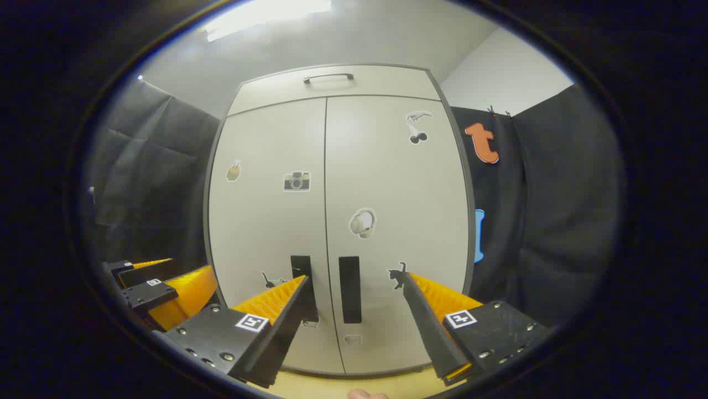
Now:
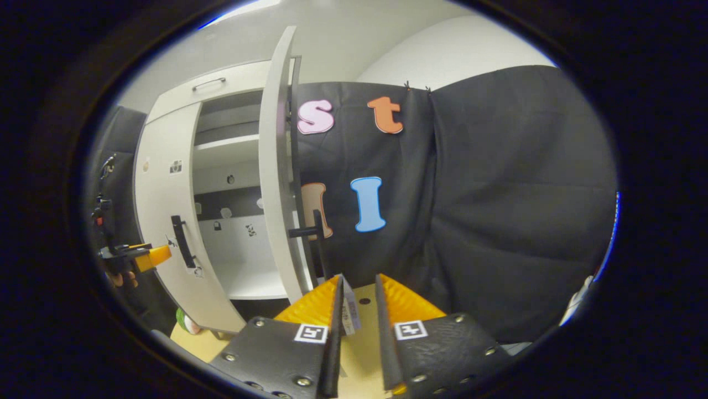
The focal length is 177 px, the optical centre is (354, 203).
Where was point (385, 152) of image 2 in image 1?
[485, 182]
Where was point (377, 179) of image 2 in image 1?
[481, 212]
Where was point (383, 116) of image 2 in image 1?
[481, 144]
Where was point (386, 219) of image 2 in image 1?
[484, 252]
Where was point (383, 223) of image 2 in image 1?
[481, 255]
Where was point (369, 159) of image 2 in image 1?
hidden
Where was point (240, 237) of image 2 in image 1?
hidden
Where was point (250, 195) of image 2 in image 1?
hidden
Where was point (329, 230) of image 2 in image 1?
hidden
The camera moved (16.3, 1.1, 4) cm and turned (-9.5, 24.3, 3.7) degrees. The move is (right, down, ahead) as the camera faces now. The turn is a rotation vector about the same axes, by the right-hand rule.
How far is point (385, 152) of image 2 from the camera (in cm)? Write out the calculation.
In image 1: (485, 182)
Lens distortion: too large to triangulate
Estimated depth ≈ 102.9 cm
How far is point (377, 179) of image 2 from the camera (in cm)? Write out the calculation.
In image 1: (481, 212)
Lens distortion: too large to triangulate
Estimated depth ≈ 101.7 cm
